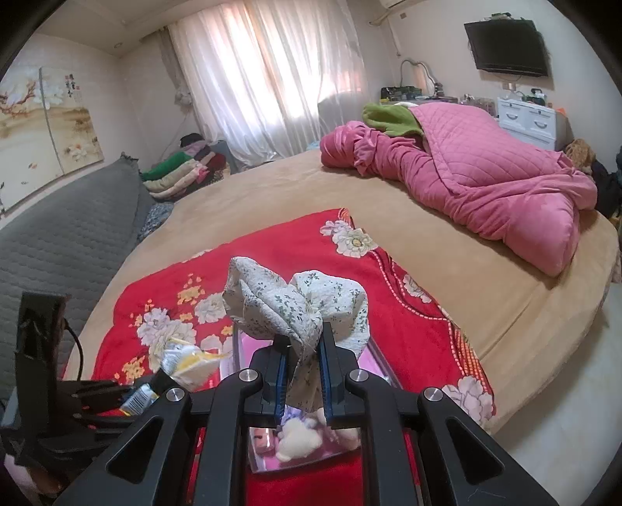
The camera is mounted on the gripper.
distance camera to the spot at <320, 248>: 610 mm
depth of the spot at <262, 185>: 1278 mm
viewer distance to the spot at <124, 305>: 647 mm
depth order the spot at <194, 109> vs the spot at <130, 328> - farther: the spot at <194, 109>
the spot at <254, 157> depth value: 2496 mm
the spot at <372, 348> depth: 361 mm
